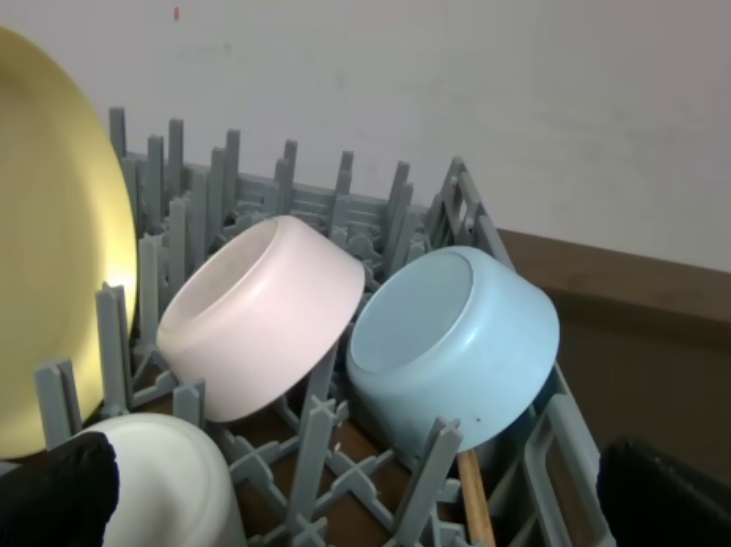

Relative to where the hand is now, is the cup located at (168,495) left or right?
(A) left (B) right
A
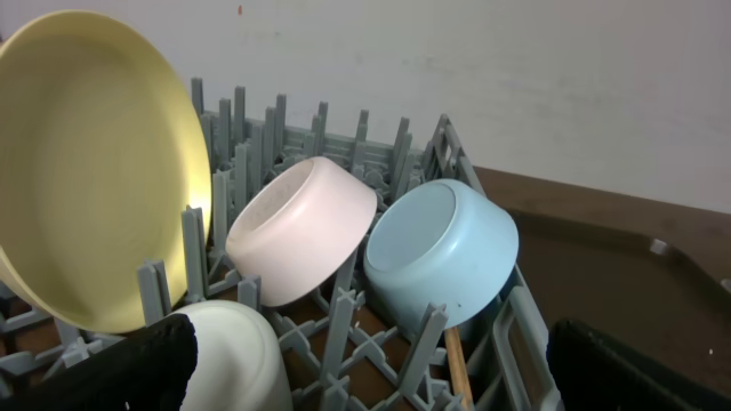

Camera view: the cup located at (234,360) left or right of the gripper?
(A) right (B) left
B
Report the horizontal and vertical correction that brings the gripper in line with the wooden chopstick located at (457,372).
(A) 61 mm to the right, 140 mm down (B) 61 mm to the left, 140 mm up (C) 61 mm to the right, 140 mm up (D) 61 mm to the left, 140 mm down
A
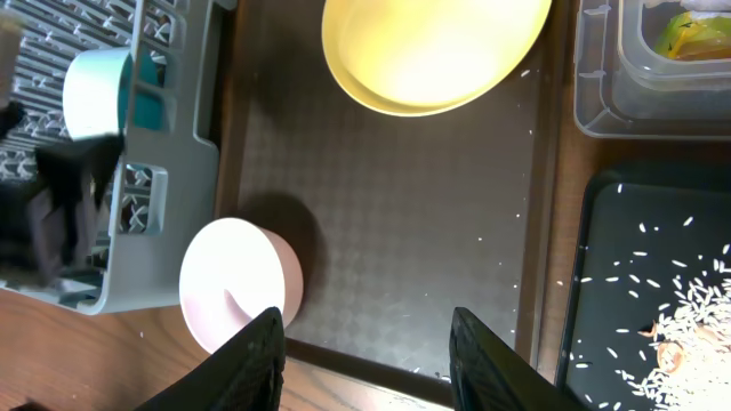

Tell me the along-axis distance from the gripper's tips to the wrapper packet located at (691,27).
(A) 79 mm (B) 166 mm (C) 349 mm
B
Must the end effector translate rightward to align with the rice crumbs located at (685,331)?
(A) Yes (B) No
A
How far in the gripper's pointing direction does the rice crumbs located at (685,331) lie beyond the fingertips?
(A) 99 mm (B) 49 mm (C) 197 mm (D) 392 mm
A
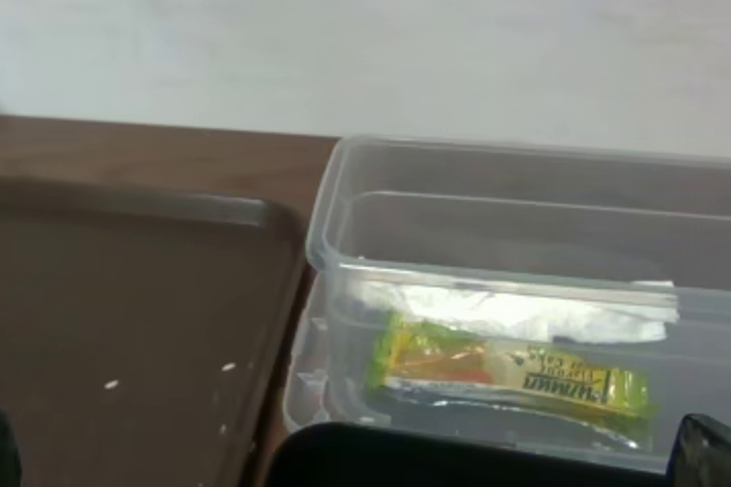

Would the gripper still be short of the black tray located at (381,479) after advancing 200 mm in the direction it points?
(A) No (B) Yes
A
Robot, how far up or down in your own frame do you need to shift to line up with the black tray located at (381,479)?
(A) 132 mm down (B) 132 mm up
A
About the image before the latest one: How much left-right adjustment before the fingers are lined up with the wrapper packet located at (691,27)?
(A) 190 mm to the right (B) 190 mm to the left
A
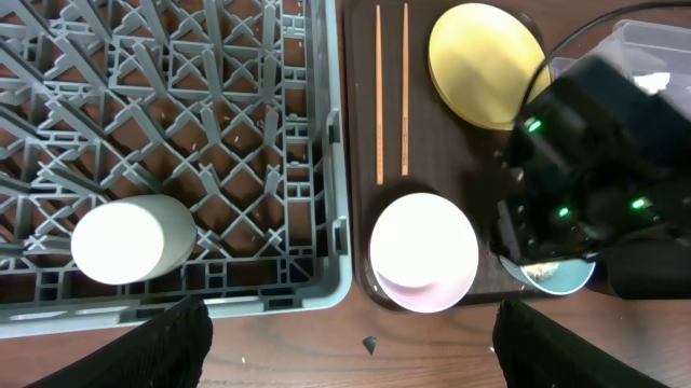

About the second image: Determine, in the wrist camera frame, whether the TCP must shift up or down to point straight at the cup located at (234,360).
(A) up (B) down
B
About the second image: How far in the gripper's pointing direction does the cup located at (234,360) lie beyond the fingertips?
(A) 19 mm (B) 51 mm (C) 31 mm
C
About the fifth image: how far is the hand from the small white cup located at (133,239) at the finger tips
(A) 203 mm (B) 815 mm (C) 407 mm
A
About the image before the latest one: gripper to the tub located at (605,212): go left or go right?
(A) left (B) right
B
